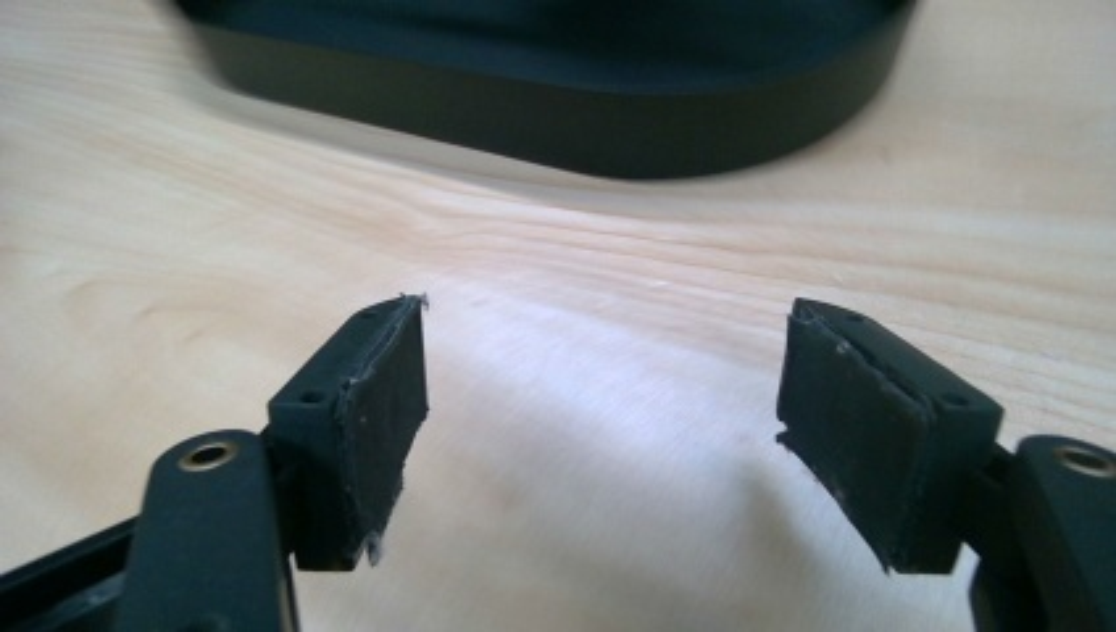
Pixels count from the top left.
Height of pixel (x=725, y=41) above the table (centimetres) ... 0.0
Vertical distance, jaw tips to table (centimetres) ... 1.9
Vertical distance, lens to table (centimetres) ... 11.4
